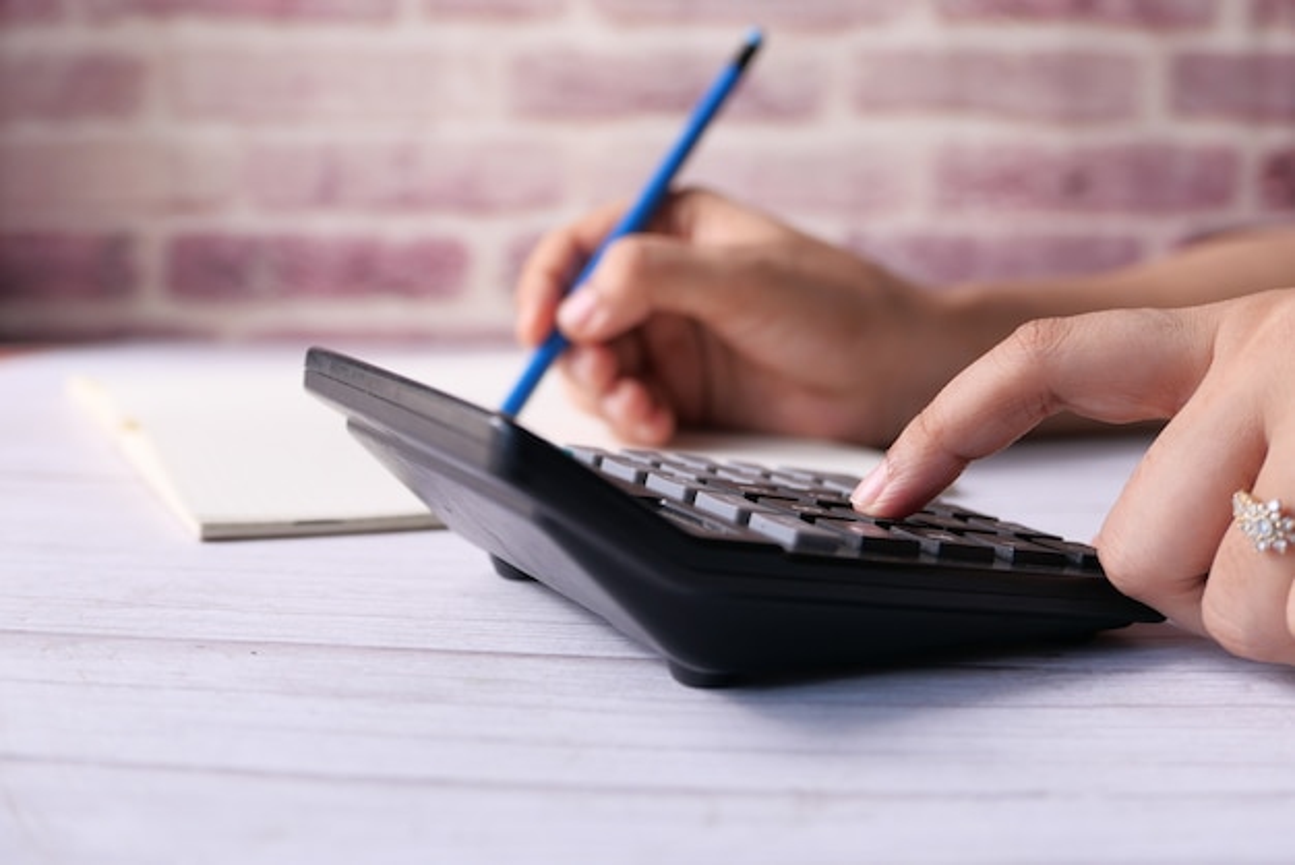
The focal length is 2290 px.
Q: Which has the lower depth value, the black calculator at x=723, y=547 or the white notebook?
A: the black calculator
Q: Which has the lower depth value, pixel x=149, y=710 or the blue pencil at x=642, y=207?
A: pixel x=149, y=710
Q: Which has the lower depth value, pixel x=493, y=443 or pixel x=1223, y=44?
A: pixel x=493, y=443
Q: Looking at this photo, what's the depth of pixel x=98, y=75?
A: approximately 944 millimetres
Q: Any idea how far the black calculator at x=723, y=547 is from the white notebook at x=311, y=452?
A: approximately 212 millimetres
